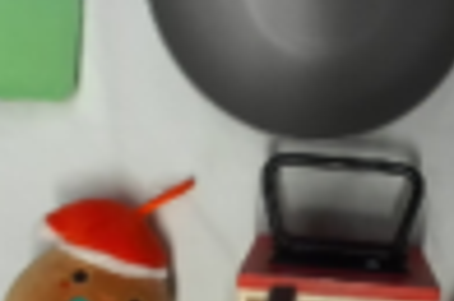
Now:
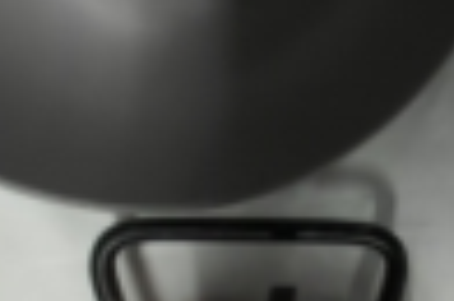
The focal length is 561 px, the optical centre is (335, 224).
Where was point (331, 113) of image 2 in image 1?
[390, 104]
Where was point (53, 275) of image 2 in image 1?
[230, 187]
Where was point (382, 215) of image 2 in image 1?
[413, 165]
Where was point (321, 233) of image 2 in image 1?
[380, 168]
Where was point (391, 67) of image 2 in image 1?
[420, 83]
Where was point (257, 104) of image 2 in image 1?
[353, 98]
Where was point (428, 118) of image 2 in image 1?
[441, 112]
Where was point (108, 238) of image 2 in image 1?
[273, 162]
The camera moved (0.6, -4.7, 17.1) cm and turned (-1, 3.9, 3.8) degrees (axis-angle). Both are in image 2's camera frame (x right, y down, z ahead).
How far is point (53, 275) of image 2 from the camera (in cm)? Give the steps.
Match in image 1: (230, 187)
Lens distortion: small
Without the rotation = (230, 187) rotated by (1, -3.9, -3.8) degrees = (187, 185)
Disparity in x = 187 - 53 = 134 px
Pixels from centre = 187 - 335 = -148 px
Depth = (focal length * move right - pixels from centre * move ahead) / disparity = (561 * 0.6 - (-148) * 17.1) / 134 = (336.6 - (-2530.8)) / 134 = 2867.4 / 134 = 21.4 cm
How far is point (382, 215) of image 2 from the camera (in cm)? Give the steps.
Match in image 1: (413, 165)
Lens distortion: small
Without the rotation = (413, 165) rotated by (1, -3.9, -3.8) degrees = (370, 152)
Disparity in y = 152 - 215 = -63 px
Pixels from centre = 152 - 224 = -72 px
Depth = (focal length * move down - pixels from centre * move ahead) / disparity = (561 * (-4.7) - (-72) * 17.1) / (-63) = (-2636.7 - (-1231.2)) / (-63) = -1405.5 / (-63) = 22.3 cm
